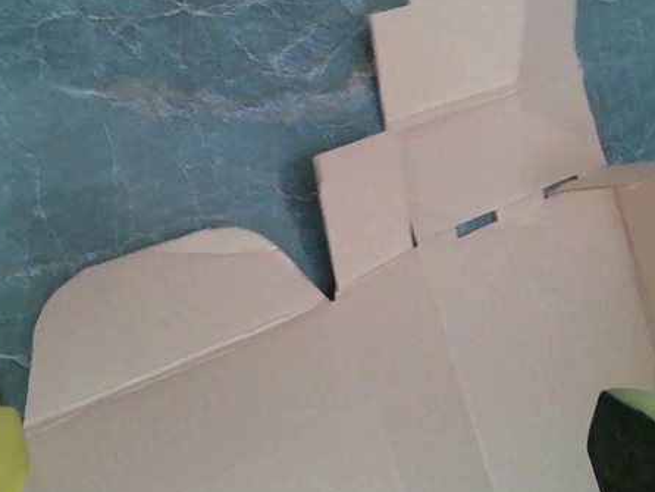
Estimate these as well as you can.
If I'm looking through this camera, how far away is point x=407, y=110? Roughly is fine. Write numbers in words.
Twenty-one centimetres.
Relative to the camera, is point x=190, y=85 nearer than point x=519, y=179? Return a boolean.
True
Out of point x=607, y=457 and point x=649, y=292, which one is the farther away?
Point x=649, y=292.
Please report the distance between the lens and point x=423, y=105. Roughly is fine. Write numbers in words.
Twenty-one centimetres.
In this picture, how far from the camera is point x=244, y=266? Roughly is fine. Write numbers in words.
Nineteen centimetres.
